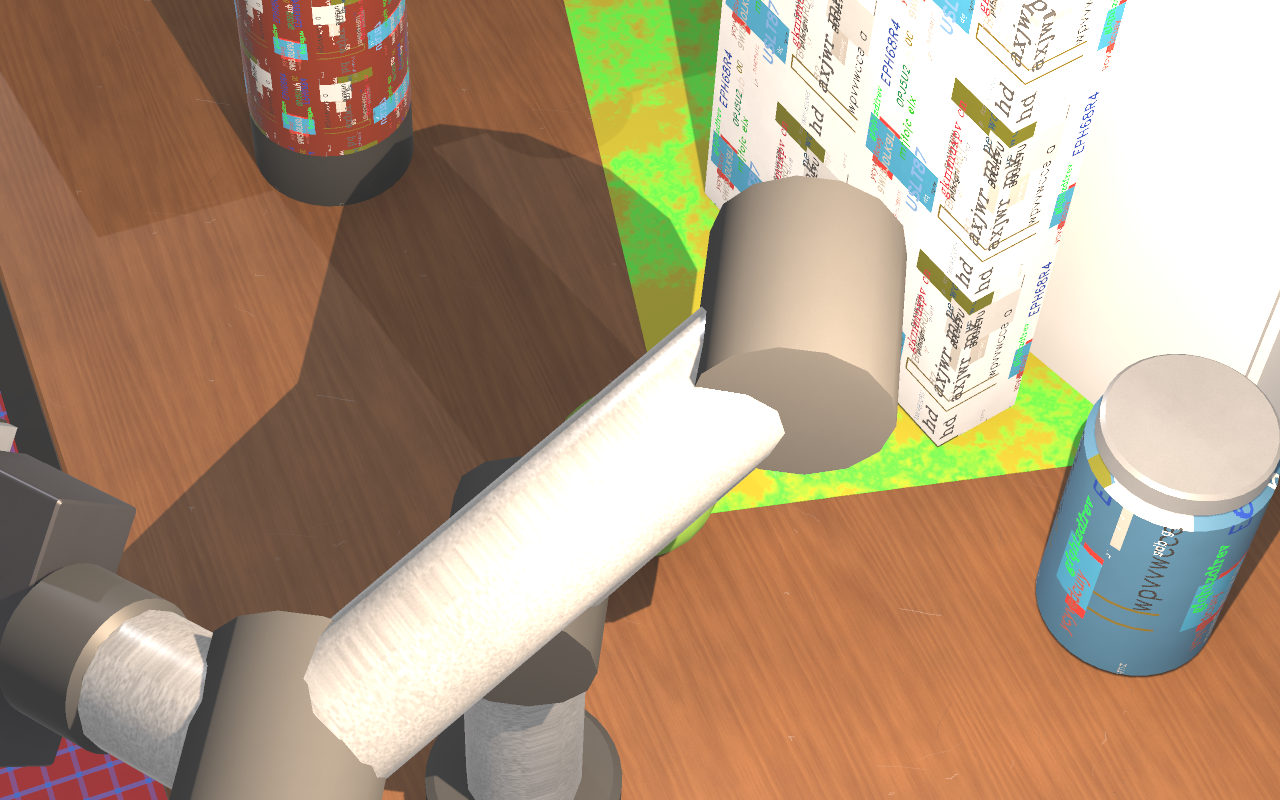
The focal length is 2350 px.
Distance from camera: which is greater, the jar located at <1158, 513> or the spot at <328, 109>?
spot at <328, 109>
Distance from camera: which is greater, the spot at <217, 658> or the spot at <486, 799>?
spot at <486, 799>
Distance from camera: which is greater, the spot at <1137, 555> or the spot at <657, 287>?
spot at <657, 287>
Report the depth value at the spot at <875, 509>. Give it in centimetres.
117.5
Where along the depth axis is the spot at <250, 272>, counting from the camera? Give it in centimetres.
125.1
In three-dimensional space, how far apart are the jar located at <1158, 513> and the spot at <250, 272>? Give it in centimetres.
50.5
How far off is the spot at <217, 658> from the spot at <657, 287>? Give it in centimetres.
53.7
